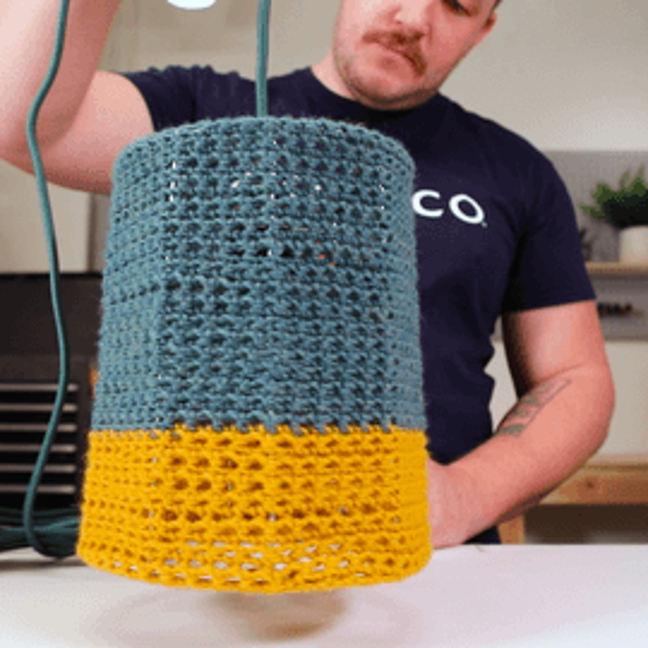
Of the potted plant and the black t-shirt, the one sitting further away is the potted plant.
